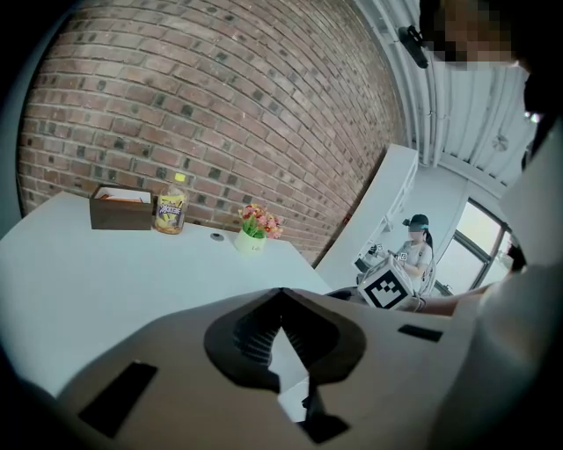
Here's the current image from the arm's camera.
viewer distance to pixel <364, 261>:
109 centimetres
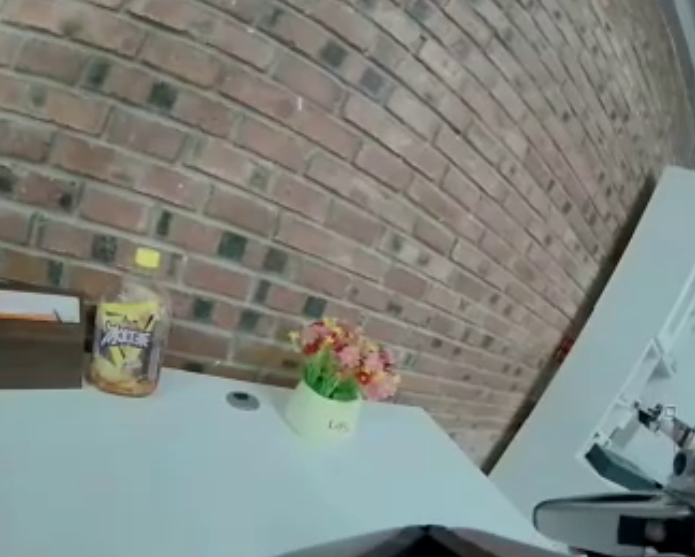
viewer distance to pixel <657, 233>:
89 centimetres
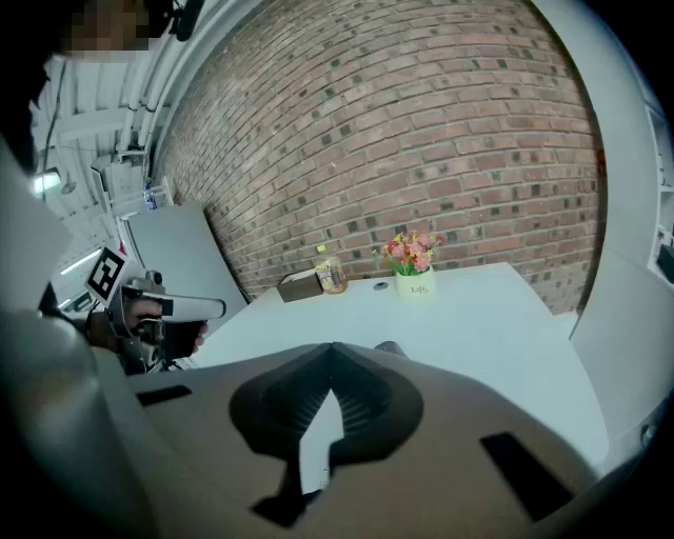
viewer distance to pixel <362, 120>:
44 centimetres
